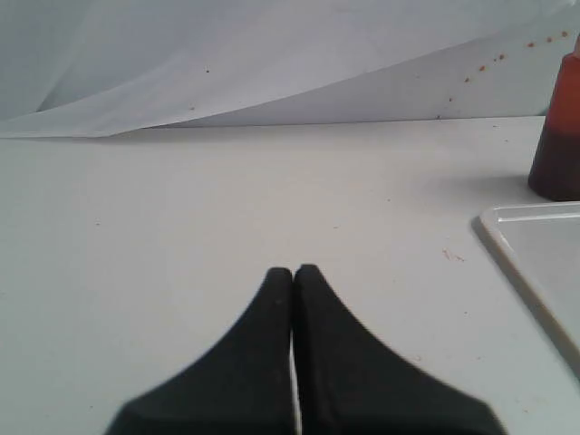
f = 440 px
is the surface at (267, 297) more distant from the lens than the surface at (141, 85)
Yes or no?

No.

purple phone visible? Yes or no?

No.

please estimate depth for the bottle
Measure in centimeters. Digits only.

47.4

Depth reading at the tray, in centimeters? Digits only.

43.6

